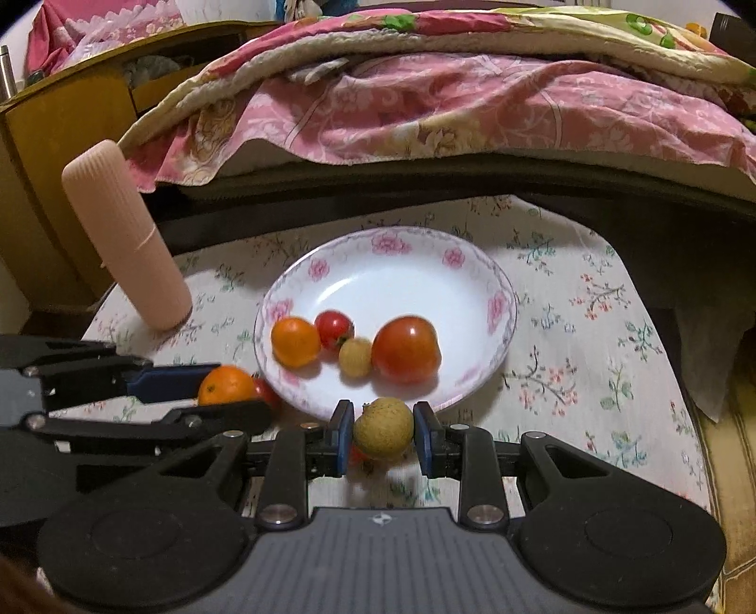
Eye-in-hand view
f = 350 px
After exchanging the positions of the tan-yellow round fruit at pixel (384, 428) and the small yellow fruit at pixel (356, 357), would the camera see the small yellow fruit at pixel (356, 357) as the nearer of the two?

yes

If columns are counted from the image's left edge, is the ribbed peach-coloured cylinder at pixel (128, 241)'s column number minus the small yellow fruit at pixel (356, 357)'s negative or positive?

negative

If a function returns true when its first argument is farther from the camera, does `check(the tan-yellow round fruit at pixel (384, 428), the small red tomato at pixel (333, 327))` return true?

no

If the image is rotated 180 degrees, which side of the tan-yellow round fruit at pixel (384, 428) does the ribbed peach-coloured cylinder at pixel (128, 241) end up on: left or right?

right

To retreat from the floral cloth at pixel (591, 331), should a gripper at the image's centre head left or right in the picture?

left

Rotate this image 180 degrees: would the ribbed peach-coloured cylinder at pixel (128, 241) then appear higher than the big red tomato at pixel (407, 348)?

no

